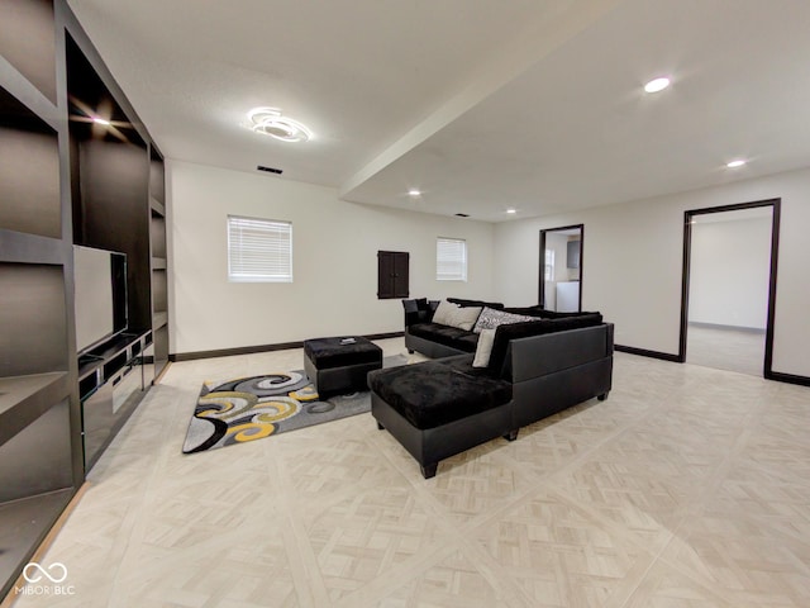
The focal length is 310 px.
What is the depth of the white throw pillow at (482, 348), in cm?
254.7
